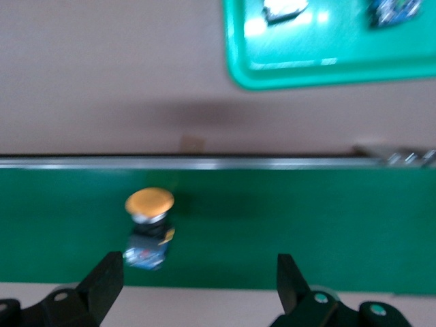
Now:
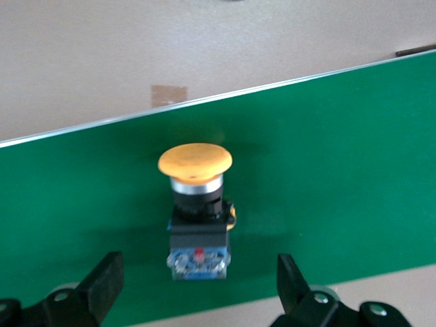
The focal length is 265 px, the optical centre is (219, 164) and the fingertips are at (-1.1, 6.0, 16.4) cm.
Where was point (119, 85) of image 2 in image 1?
[159, 131]
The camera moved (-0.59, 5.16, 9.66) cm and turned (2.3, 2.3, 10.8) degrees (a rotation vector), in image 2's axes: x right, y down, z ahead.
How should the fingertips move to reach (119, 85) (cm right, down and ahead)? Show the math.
Match in image 1: (159, 131)
Lens distortion: small
Without the rotation = (159, 131) rotated by (-2.3, -2.3, -10.8) degrees = (144, 154)
Shift in y = 154 - 85 = 69 px
Pixels from centre = 154 - 164 = -10 px
Depth = (focal length · move down - pixels from centre · move ahead) / shift = (265 · 5.16 - (-10) · 9.66) / 69 = (1367.4 - (-96.6)) / 69 = 1464 / 69 = 21.2 cm
Right of the camera = (x - centre x) · depth / focal length = (119 - 219) · 21.2 / 265 = -8.0 cm
Down from the camera = (y - centre y) · depth / focal length = (85 - 164) · 21.2 / 265 = -6.3 cm
Offset = (right, down, depth) - fingertips = (-8.0, -6.3, 21.2) - (-1.1, 6.0, 16.4) = (-6.9, -12.3, 4.8) cm
Between the fingers? no
